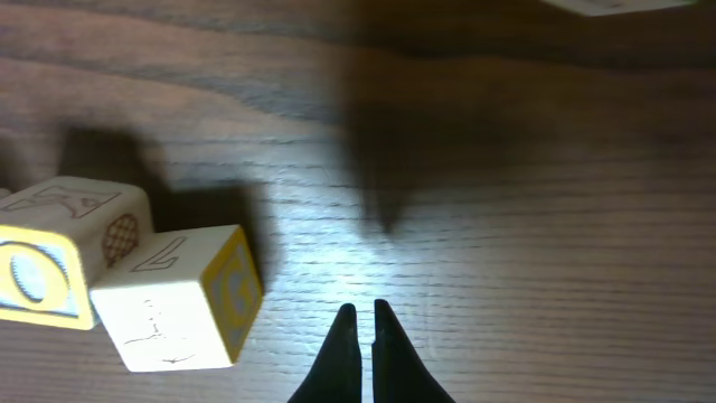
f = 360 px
Between pixel x=130, y=242 and pixel x=158, y=139, what's the distance? [meters]
Best guess: 0.031 metres.
Between pixel x=403, y=364 and pixel x=220, y=268, what's the distance? [meters]
Best guess: 0.057 metres.
Between pixel x=368, y=123 and pixel x=511, y=239, what's the distance? [meters]
Best guess: 0.056 metres.
